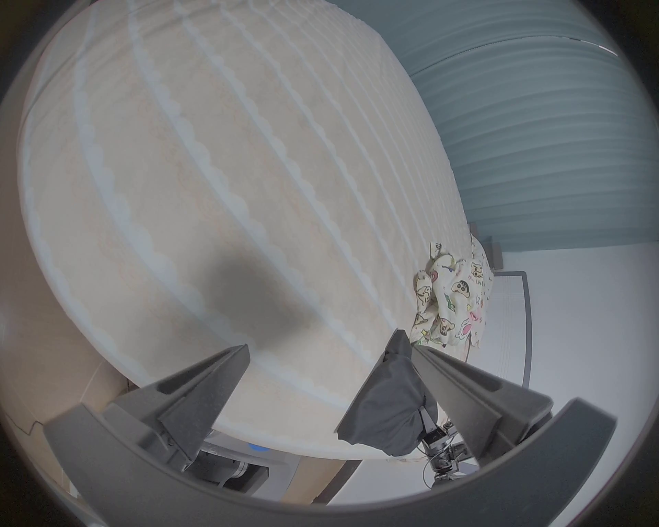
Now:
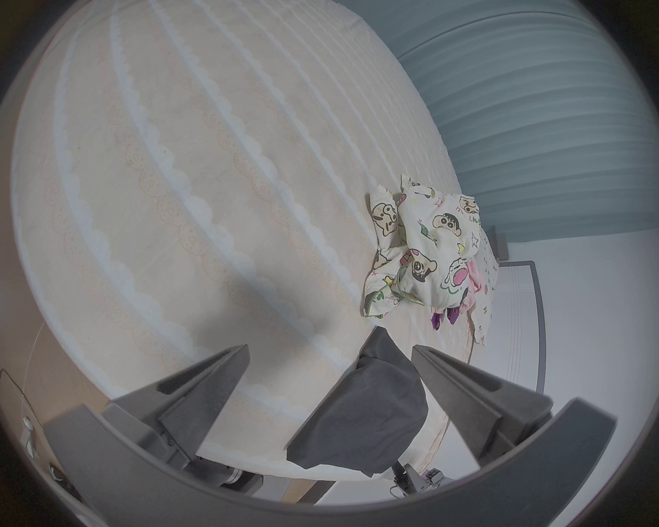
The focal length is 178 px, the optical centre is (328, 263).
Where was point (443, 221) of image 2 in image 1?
[458, 286]
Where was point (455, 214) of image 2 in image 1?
[467, 281]
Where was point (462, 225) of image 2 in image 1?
[471, 289]
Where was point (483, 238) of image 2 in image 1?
[481, 254]
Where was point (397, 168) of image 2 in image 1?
[428, 237]
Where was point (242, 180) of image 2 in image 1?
[367, 308]
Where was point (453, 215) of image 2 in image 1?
[465, 282]
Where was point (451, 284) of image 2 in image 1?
[461, 334]
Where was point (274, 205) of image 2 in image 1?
[380, 315]
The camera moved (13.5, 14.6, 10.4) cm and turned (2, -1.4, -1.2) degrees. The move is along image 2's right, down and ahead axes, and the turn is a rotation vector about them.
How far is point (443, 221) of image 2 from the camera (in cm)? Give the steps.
Match in image 1: (458, 286)
Lens distortion: too large to triangulate
Estimated depth ≈ 25.3 cm
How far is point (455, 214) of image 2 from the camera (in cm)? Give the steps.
Match in image 1: (467, 281)
Lens distortion: too large to triangulate
Estimated depth ≈ 25.7 cm
